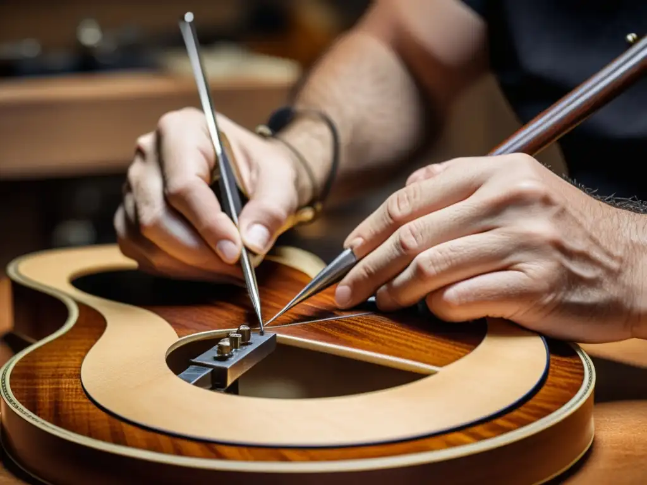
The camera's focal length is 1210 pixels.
The metal awl tool seen at (220, 157) or the leather cord bracelet seen at (280, 124), farther from camera?
The leather cord bracelet

For the log: distance between the metal awl tool seen at (220, 157) and the guitar soundhole seen at (302, 374)? (Unit: meters)
Approximately 0.128 m

How long would the metal awl tool seen at (220, 157) be if I held it up to a ruler? (Unit: meters)
Approximately 0.160 m

If I'm looking through this camera, how far away is the guitar soundhole seen at (302, 374)? (Unit: meters)
Approximately 0.519 m

I'd like the real length of the guitar soundhole seen at (302, 374), please. (Unit: meters)
Approximately 0.111 m

